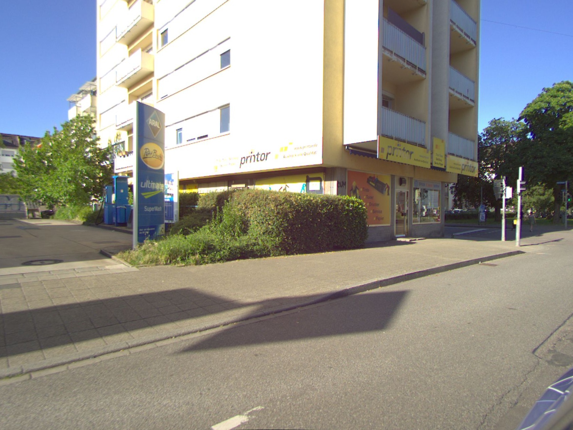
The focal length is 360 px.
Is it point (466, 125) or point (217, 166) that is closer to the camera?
point (217, 166)

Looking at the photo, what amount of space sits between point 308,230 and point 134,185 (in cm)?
506

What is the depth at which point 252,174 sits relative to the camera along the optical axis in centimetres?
1687

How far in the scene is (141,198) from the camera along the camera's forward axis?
30.8 ft

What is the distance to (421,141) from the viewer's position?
14817 millimetres

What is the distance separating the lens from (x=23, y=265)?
7.40m

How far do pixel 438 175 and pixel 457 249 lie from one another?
7600 millimetres

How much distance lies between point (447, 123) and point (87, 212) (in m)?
19.7

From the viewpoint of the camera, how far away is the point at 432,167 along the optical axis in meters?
18.5

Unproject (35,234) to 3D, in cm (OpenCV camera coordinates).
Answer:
(-976, 73, 1353)

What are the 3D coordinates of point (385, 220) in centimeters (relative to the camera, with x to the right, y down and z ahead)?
(434, 23, 1587)

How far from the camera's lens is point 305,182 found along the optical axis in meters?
14.7

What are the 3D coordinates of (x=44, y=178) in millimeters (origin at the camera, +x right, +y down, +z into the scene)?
(-15558, -2226, 22256)

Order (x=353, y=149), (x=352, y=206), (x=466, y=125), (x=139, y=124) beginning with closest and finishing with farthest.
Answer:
(x=139, y=124)
(x=352, y=206)
(x=353, y=149)
(x=466, y=125)

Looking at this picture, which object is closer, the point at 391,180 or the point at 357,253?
the point at 357,253

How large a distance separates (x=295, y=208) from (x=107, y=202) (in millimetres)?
11901

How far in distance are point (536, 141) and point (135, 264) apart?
135 feet

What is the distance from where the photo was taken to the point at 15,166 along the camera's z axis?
80.3 feet

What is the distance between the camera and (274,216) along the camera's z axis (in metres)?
10.0

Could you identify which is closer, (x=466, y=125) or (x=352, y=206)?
(x=352, y=206)

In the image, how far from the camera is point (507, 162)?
37.2 metres

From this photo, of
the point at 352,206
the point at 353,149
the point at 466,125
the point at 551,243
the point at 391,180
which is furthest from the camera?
the point at 466,125

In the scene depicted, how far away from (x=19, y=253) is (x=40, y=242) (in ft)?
8.60
